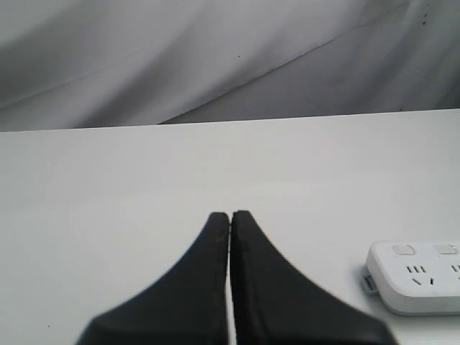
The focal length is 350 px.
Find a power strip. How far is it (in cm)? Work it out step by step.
Pixel: (417, 276)
Endpoints: (411, 243), (411, 314)
Apparent span = 314 - 243 = 71 px
Real span ≈ 6.6 cm
Depth = focal length * real span / apparent span = 350 * 6.6 / 71 = 32.5 cm
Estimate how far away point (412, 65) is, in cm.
108.5
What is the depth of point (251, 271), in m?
0.078
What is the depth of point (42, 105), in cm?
83.4
